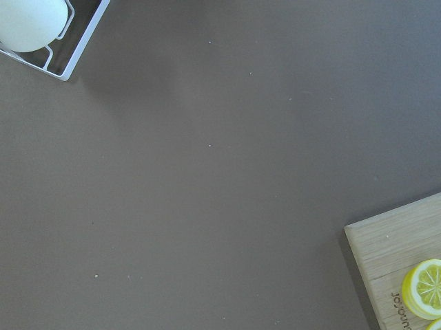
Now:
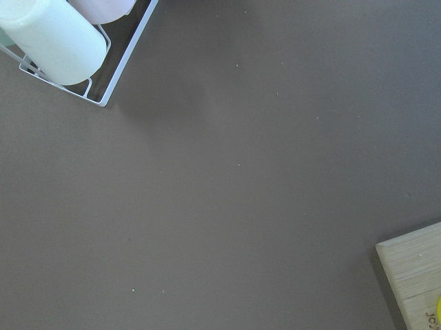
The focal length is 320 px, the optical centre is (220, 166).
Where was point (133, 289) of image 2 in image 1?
[96, 275]
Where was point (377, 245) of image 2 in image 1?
[345, 227]
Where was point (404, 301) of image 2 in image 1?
[371, 282]
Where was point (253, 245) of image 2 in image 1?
[223, 228]
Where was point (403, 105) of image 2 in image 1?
[374, 89]
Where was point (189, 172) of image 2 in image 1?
[158, 152]
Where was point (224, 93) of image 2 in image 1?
[196, 71]
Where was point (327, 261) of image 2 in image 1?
[297, 243]
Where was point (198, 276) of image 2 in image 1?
[166, 259]
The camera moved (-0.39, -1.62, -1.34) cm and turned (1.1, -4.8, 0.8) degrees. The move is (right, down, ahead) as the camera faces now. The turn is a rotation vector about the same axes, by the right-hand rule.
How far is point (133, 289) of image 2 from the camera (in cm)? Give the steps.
In image 1: (96, 275)
Lens distortion: small
Corrected for the turn = (96, 275) rotated by (-1.1, 4.8, -0.8) degrees = (127, 280)
Shift in y = 280 - 289 = -9 px, too small to triangulate
Depth by eye ≈ 40.0 cm
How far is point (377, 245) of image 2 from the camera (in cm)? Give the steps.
In image 1: (345, 227)
Lens distortion: small
Corrected for the turn = (345, 227) rotated by (-1.1, 4.8, -0.8) degrees = (379, 234)
Shift in y = 234 - 245 = -11 px
Pixels from centre = 234 - 166 = 68 px
Depth = (focal length × move down - pixels from centre × move ahead) / shift = (320 × (-1.62) - 68 × (-1.34)) / (-11) = (-518.4 - (-91.12)) / (-11) = -427.28 / (-11) = 38.8 cm
